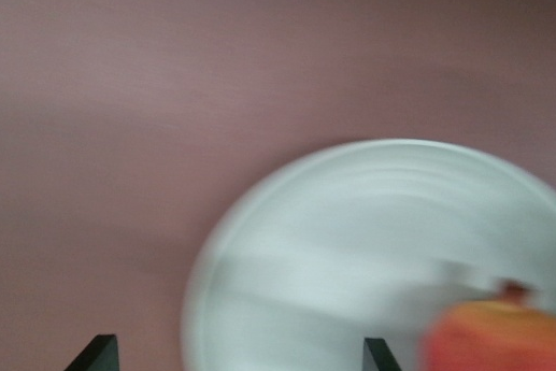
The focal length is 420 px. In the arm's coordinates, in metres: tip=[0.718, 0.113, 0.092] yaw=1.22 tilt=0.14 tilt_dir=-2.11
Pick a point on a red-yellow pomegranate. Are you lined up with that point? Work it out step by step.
Red-yellow pomegranate: pixel (503, 355)
Going straight down, the gripper lands at: (273, 281)
Error right in the picture ~ 0.113 m
Error up in the picture ~ -0.017 m
Picture right, in the arm's axes = (cos(yaw), sin(yaw)) = (cos(1.22), sin(1.22)) = (0.344, 0.939)
Picture up, in the arm's axes = (-sin(yaw), cos(yaw)) = (-0.939, 0.344)
Move = error right * picture right + error up * picture up = 0.113 * (0.344, 0.939) + (-0.017) * (-0.939, 0.344) = (0.055, 0.100) m
Goal = tip + move = (0.718, 0.113) + (0.055, 0.100) = (0.773, 0.213) m
Distance to move = sqrt(0.055**2 + 0.100**2) = 0.114 m
Lined up (within 0.02 m)? 0.114 >= 0.02, so no
